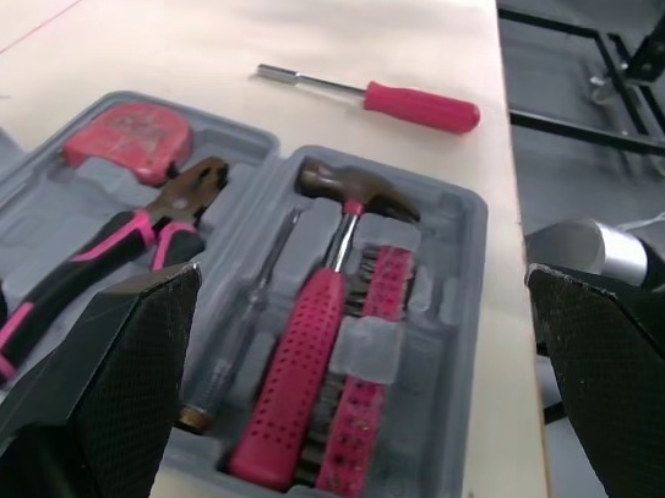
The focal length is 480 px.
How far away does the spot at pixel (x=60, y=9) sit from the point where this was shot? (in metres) 0.418
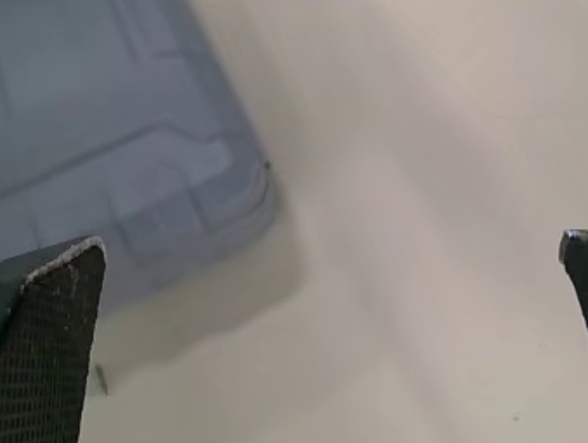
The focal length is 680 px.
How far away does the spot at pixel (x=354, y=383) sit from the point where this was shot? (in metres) 0.218
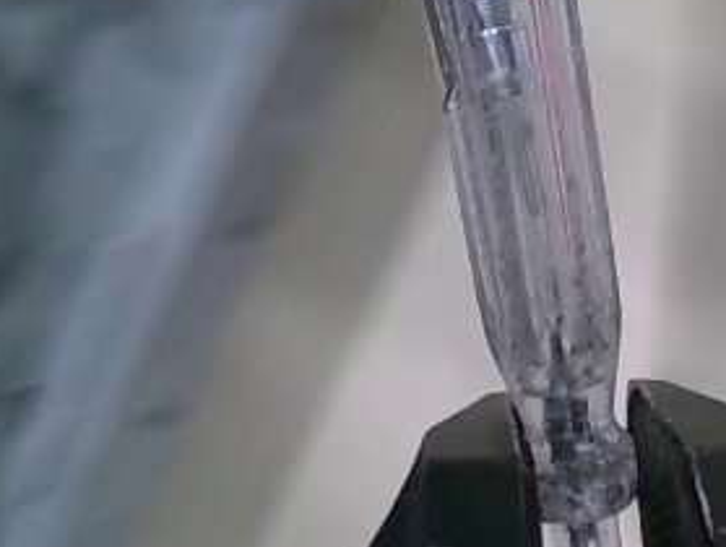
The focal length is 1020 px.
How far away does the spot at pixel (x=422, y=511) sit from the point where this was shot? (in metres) 0.073
